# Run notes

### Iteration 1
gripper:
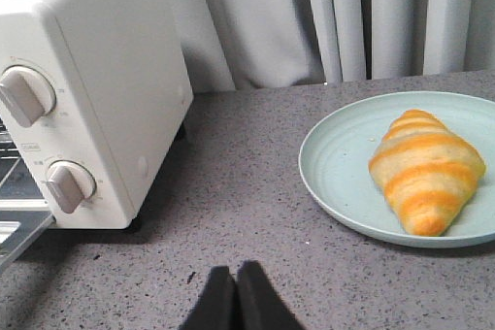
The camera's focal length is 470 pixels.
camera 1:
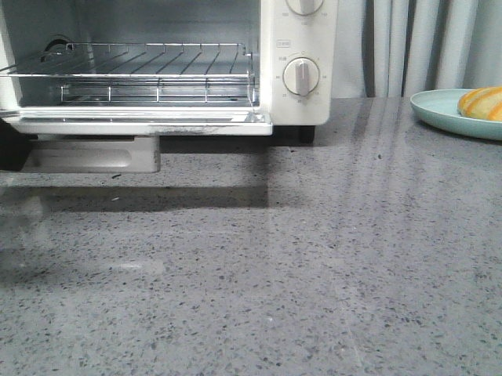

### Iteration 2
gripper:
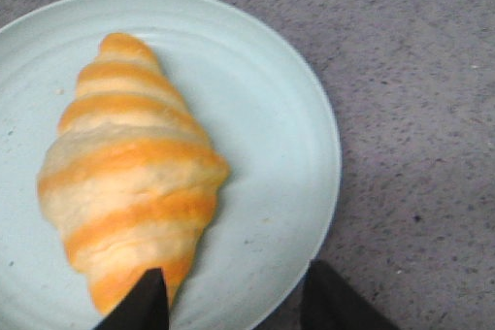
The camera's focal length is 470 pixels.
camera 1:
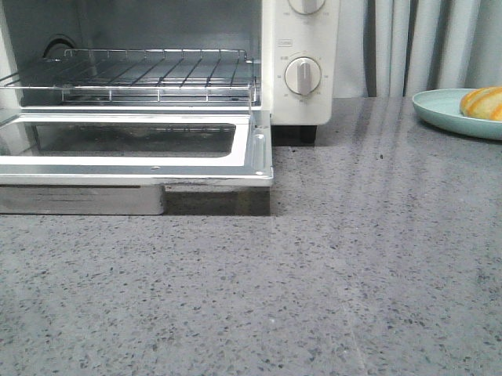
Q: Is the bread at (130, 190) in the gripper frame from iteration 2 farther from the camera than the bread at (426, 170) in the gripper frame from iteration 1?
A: no
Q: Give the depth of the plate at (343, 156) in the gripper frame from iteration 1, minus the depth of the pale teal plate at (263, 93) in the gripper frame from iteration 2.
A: 7.1 inches
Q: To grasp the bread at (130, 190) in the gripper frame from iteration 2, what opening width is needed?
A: ~3.1 inches
